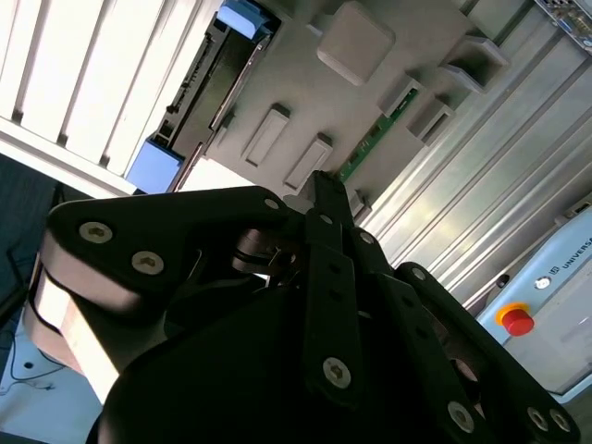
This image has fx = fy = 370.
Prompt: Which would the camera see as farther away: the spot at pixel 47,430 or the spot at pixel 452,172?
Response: the spot at pixel 47,430

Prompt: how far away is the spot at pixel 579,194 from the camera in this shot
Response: 37.4 centimeters

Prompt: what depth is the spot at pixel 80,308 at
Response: 7.3 centimeters

